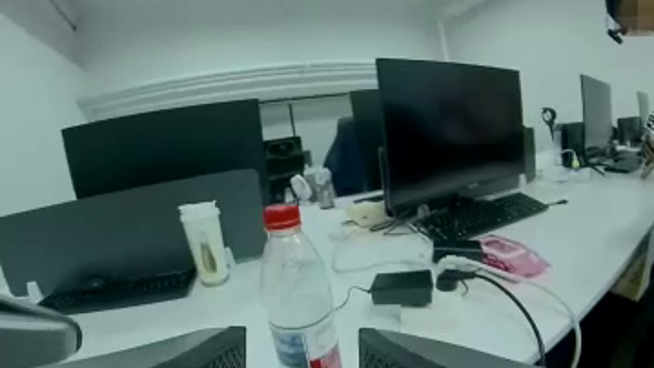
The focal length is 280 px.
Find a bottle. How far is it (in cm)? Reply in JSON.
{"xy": [299, 328], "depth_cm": 22.4}
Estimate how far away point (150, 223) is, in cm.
65.5
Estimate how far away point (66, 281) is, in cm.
59.6
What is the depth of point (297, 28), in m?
3.099
